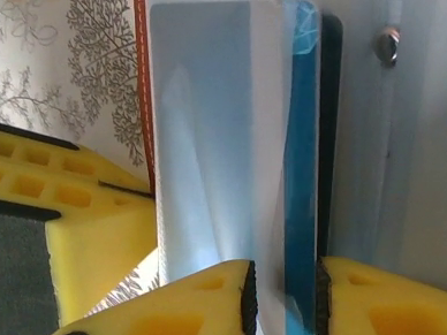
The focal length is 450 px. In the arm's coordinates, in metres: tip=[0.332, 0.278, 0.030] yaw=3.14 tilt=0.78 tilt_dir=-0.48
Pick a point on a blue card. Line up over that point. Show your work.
Blue card: pixel (302, 154)
Spot straight below the gripper: (303, 269)
Error right in the image ≈ 0.000 m
Error up in the image ≈ 0.026 m
Image right, in the arm's axes = (cos(yaw), sin(yaw)) = (cos(3.14), sin(3.14)) = (-1.000, 0.002)
Image up, in the arm's axes = (-sin(yaw), cos(yaw)) = (-0.002, -1.000)
Move = error right × image right + error up × image up = 0.000 × (-1.000, 0.002) + 0.026 × (-0.002, -1.000) = (0.000, -0.026) m
New position = tip + move = (0.332, 0.278) + (0.000, -0.026) = (0.332, 0.252) m
Distance to move = √(0.000² + (-0.026)²) = 0.026 m
Lined up already (within 0.02 m)? 0.026 ≥ 0.02, so no
